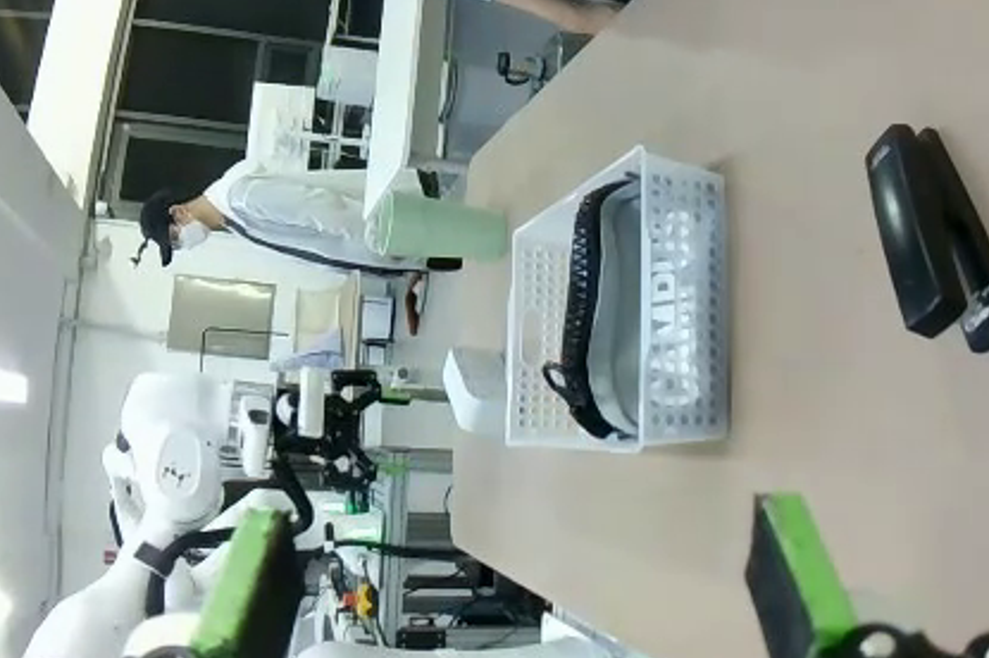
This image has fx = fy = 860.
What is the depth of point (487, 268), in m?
1.20
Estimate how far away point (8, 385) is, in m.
3.73
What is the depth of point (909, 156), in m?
0.38
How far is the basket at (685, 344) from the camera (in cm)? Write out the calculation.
Physical size: about 21.2 cm
Opposite edges: (617, 163), (617, 451)
Apparent size = 451 - 163 = 288 px
Depth = focal length * physical size / apparent size = 860 * 21.2 / 288 = 63.3 cm
